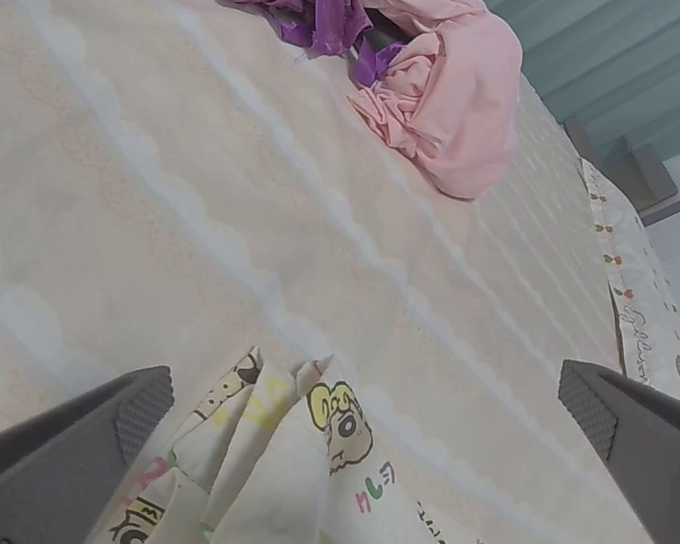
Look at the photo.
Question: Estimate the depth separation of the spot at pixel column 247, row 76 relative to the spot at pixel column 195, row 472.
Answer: Approx. 7.6 centimetres

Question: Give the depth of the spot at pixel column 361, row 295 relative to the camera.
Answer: Approx. 23.2 centimetres

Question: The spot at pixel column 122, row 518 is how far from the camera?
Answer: Approx. 11.5 centimetres

